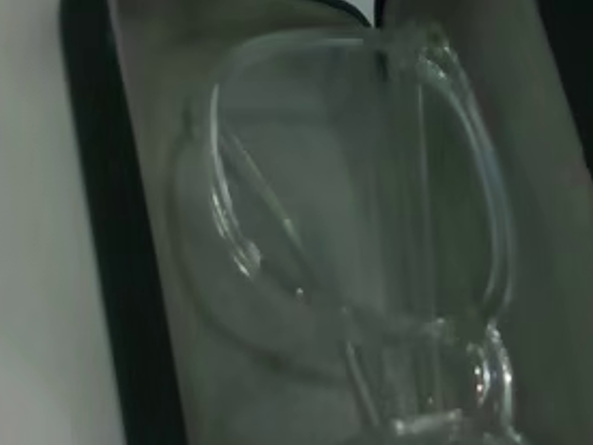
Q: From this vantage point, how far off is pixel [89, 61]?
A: ~25.7 cm
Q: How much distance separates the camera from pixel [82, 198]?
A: ~24.7 cm
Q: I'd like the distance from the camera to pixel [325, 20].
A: ~30.7 cm
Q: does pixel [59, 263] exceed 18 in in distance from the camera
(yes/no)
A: no
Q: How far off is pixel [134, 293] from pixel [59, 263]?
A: ~1.4 cm
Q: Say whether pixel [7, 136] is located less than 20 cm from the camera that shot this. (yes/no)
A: no
